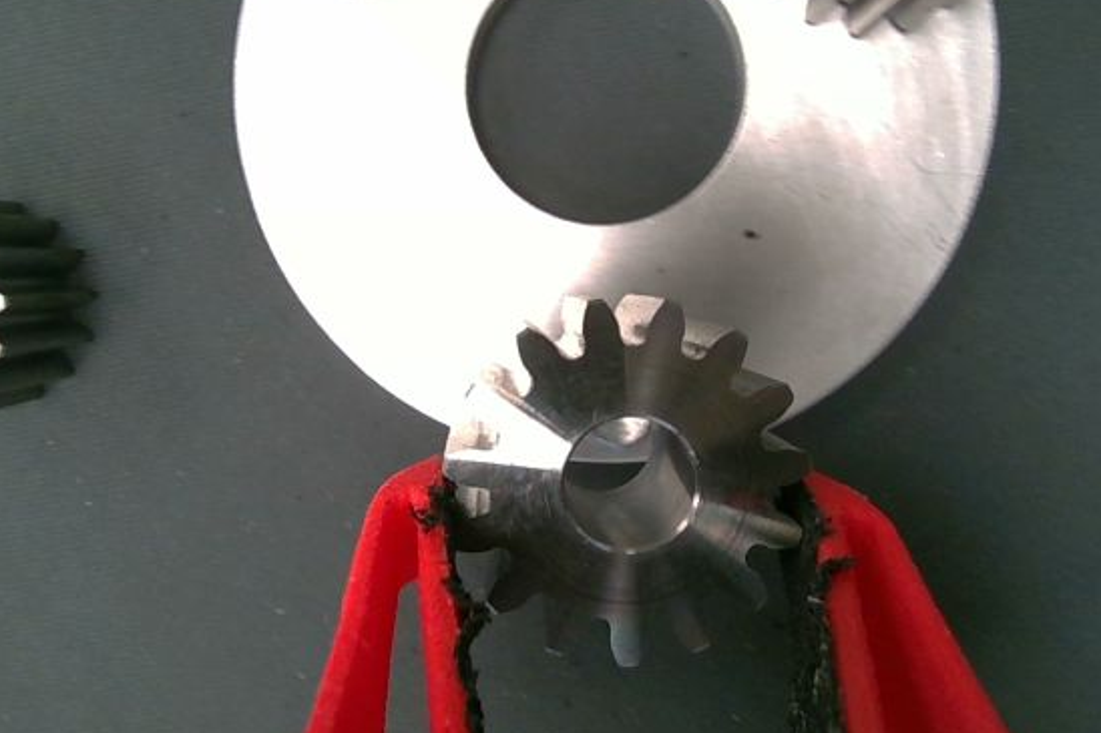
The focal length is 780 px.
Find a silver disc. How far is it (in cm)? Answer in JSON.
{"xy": [814, 241], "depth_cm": 13.9}
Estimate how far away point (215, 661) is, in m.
0.158
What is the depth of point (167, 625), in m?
0.158
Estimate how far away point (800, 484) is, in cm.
8.9
